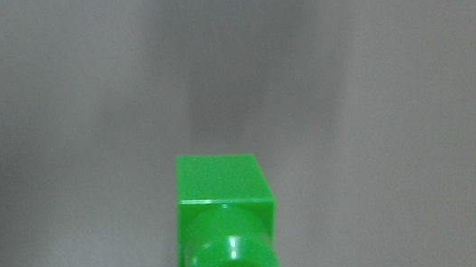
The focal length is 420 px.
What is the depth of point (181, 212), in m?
0.12
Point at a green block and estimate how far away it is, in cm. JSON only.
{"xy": [228, 263], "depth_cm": 10.8}
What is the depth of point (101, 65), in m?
0.27
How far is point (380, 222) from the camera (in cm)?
27.9
